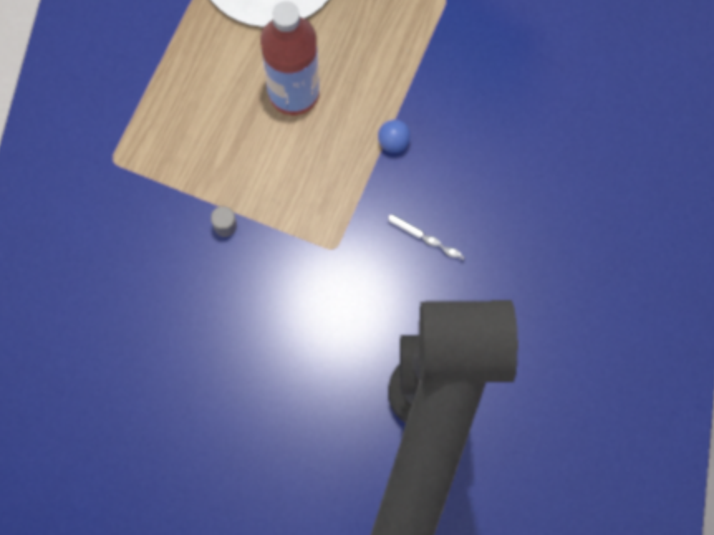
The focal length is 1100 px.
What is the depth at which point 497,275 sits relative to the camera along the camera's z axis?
132.1 centimetres

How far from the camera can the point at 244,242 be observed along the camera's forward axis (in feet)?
4.36

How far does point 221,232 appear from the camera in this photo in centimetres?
131.4

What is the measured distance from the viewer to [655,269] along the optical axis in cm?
132.5

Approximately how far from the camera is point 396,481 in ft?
2.73

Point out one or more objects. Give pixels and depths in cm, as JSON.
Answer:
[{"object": "bottle", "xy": [290, 60], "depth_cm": 123.3}, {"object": "ball", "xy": [393, 136], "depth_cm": 132.6}]

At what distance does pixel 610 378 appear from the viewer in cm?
128.9

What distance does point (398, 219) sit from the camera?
1.33m

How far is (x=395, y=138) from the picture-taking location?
132.7 centimetres
